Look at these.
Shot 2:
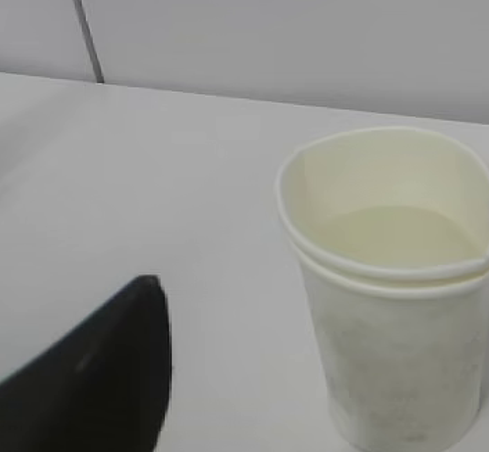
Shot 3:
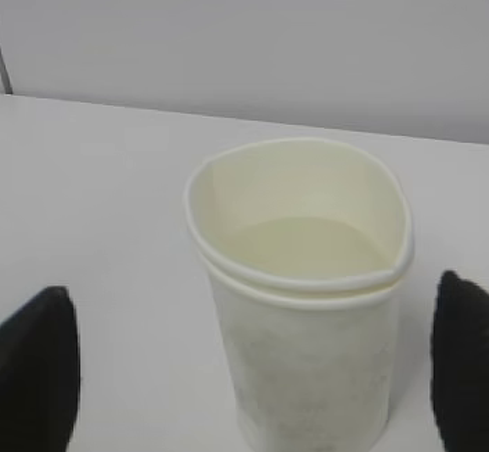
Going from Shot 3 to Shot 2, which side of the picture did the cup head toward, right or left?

Right.

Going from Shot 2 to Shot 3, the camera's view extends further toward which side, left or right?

Right.

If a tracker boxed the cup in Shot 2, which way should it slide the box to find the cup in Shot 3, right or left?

Left.

